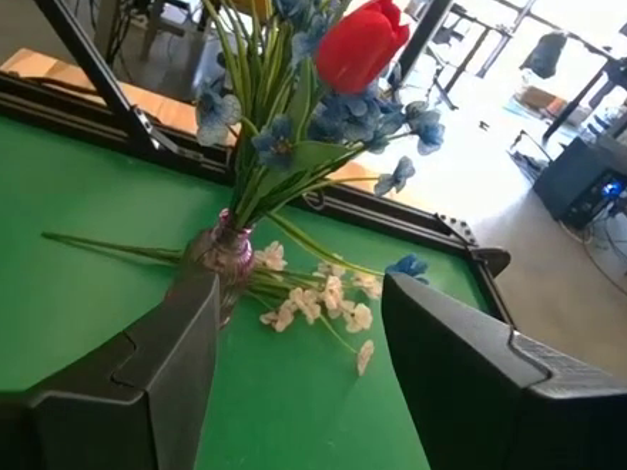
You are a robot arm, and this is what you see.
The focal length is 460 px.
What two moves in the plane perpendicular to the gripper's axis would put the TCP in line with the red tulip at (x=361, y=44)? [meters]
Go 0.031 meters right and 0.056 meters up.
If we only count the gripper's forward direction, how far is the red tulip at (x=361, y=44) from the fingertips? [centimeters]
About 12.8 centimeters along the axis.
